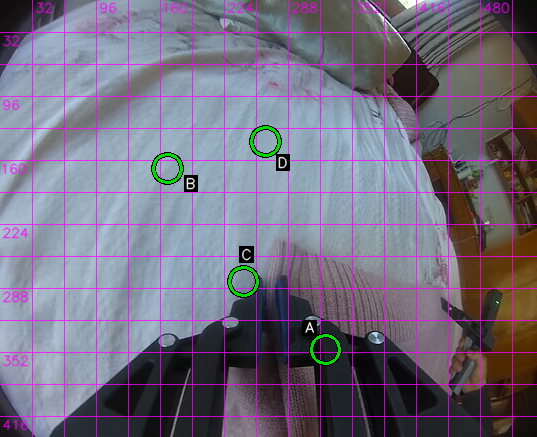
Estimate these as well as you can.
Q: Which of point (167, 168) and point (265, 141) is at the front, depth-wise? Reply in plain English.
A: Going with point (167, 168).
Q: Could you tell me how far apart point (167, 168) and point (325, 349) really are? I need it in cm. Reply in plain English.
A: Somewhere around 13.4 centimetres.
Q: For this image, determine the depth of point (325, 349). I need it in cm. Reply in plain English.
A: It's about 6.0 centimetres away.
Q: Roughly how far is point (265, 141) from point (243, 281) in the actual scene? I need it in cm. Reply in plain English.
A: About 12.5 centimetres, straight-line.
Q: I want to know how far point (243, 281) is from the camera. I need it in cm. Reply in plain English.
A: Close to 12.9 centimetres.
